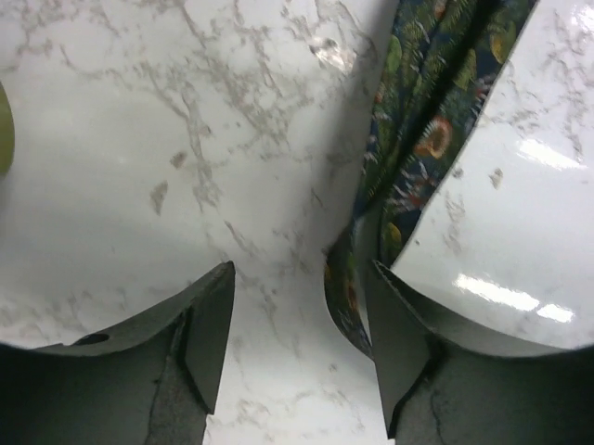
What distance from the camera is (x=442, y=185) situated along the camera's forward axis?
0.203m

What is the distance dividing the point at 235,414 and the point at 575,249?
23.6cm

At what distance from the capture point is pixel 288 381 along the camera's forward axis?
8.46 inches

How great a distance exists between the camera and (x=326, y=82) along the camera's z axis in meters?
0.178

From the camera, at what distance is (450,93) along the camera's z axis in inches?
6.78

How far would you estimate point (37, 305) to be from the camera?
17.8 centimetres

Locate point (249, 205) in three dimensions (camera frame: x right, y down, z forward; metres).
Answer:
(-0.027, -0.010, 0.186)

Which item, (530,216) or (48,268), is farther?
(530,216)

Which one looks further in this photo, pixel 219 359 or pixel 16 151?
pixel 16 151

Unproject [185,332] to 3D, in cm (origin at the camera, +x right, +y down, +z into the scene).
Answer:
(-2.7, 2.5, 8.5)

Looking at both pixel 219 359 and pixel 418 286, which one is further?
pixel 418 286

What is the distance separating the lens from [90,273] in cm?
17.9

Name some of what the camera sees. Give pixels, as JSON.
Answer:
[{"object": "tie", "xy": [418, 120]}]

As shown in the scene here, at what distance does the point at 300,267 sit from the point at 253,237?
3.0 centimetres

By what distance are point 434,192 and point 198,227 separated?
121mm

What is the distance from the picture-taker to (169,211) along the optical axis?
179 mm

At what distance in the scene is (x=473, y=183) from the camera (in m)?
0.206

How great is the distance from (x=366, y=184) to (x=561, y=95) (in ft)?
0.446
